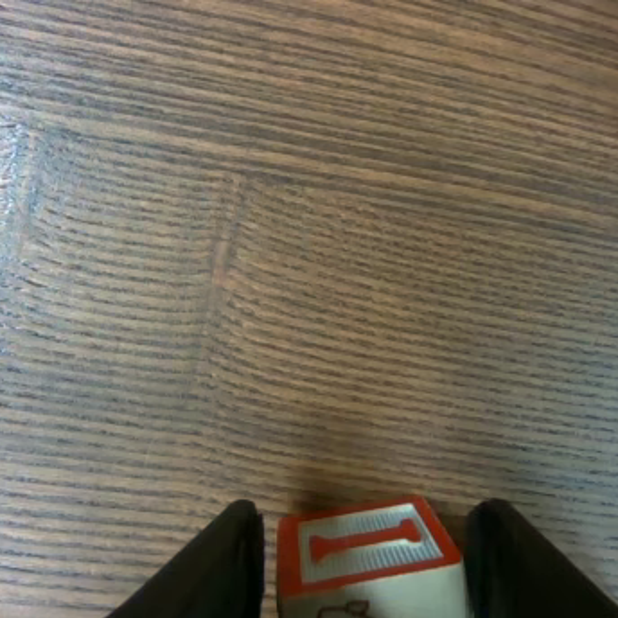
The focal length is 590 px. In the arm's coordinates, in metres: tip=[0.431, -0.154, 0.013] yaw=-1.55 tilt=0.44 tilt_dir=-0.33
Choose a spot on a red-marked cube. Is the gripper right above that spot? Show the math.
Red-marked cube: pixel (365, 561)
Where the gripper would land: (367, 523)
Error right in the picture ~ -0.001 m
Error up in the picture ~ -0.005 m
Picture right, in the arm's axes = (cos(yaw), sin(yaw)) = (cos(-1.55), sin(-1.55)) = (0.021, -1.000)
Picture up, in the arm's axes = (-sin(yaw), cos(yaw)) = (1.000, 0.021)
Move = error right * picture right + error up * picture up = -0.001 * (0.021, -1.000) + (-0.005) * (1.000, 0.021) = (-0.005, 0.001) m
Target = tip + move = (0.431, -0.154) + (-0.005, 0.001) = (0.426, -0.153) m
Length of the move = sqrt((-0.005)**2 + 0.001**2) = 0.005 m
Lined up (within 0.02 m)? 0.005 < 0.02, so yes
